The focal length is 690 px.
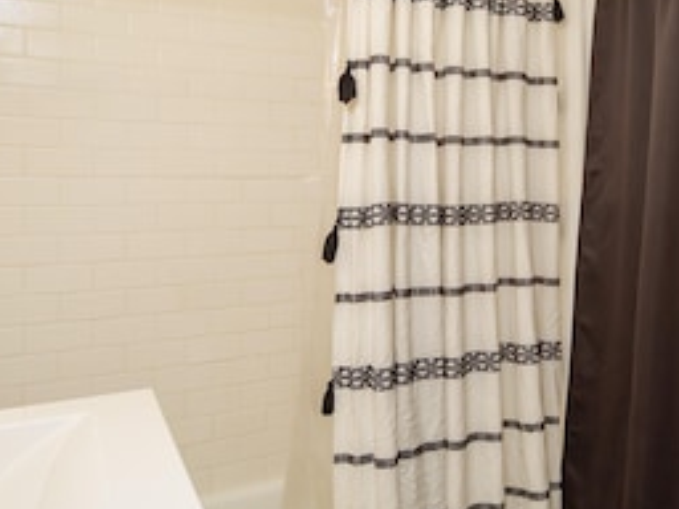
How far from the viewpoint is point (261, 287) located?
2.52 metres

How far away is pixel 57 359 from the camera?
2.36 m

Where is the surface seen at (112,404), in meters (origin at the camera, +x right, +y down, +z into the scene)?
(-0.44, 0.31, 1.66)

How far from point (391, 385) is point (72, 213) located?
1.18 meters

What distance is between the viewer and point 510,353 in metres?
1.86

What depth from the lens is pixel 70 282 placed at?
2366mm

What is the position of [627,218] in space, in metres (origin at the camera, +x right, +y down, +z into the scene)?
(0.74, -0.09, 1.66)

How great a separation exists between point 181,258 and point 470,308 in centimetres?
104

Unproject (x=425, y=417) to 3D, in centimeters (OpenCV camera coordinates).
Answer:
(23, 42, 178)

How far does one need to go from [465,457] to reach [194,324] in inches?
41.3

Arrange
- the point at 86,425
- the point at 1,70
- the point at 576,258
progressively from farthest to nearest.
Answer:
the point at 1,70, the point at 576,258, the point at 86,425

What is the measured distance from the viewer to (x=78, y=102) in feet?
7.68

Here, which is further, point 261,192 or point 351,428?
point 261,192

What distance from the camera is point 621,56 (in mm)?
1684

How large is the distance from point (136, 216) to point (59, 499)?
1.25 m

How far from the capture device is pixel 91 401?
1697 millimetres

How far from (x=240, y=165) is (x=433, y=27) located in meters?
0.95

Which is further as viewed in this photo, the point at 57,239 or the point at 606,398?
the point at 57,239

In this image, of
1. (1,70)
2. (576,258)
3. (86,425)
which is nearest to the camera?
(86,425)

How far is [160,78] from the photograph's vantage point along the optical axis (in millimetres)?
2390

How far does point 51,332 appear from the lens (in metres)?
2.36

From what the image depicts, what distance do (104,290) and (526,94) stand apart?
55.4 inches

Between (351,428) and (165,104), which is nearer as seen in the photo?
(351,428)
